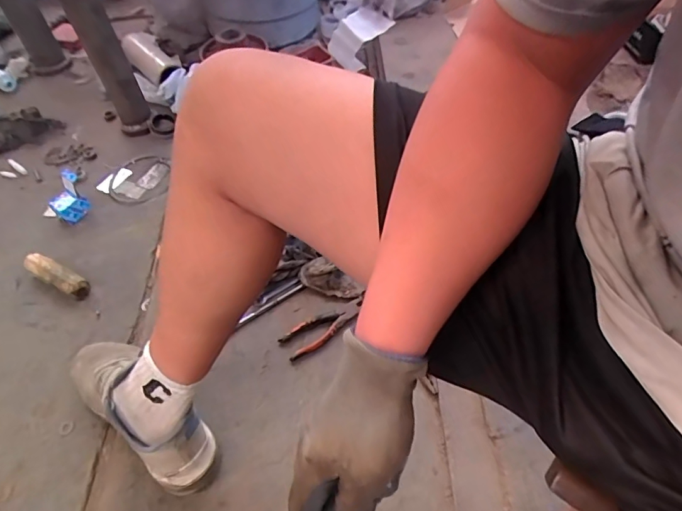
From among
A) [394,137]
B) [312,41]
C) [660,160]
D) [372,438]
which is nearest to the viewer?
[660,160]

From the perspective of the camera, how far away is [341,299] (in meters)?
0.876

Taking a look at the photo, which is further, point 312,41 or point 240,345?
point 312,41

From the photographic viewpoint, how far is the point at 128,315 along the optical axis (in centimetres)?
89.9

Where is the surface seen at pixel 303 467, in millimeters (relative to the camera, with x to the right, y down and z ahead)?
(-28, 157, 333)

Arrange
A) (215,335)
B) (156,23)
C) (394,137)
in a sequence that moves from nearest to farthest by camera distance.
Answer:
1. (394,137)
2. (215,335)
3. (156,23)

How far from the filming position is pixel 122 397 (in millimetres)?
627

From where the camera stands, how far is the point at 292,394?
769 millimetres

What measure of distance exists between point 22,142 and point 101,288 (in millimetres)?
690

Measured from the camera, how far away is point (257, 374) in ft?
2.585

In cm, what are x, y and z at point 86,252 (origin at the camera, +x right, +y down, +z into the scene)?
(-56.0, -0.8, 99.1)

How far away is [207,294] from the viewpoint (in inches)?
19.33

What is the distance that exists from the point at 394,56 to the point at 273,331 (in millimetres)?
865

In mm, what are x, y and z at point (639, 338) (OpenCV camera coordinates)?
(172, 48, 259)

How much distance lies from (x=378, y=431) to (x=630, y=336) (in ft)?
0.552

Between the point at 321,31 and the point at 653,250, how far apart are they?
5.154ft

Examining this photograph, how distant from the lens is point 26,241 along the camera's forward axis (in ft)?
3.287

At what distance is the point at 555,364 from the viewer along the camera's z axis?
332mm

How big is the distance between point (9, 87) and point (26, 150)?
467 mm

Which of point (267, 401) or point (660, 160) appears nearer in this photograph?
point (660, 160)

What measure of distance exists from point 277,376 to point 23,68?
1571 mm

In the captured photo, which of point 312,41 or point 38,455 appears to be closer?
point 38,455

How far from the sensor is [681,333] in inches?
9.79
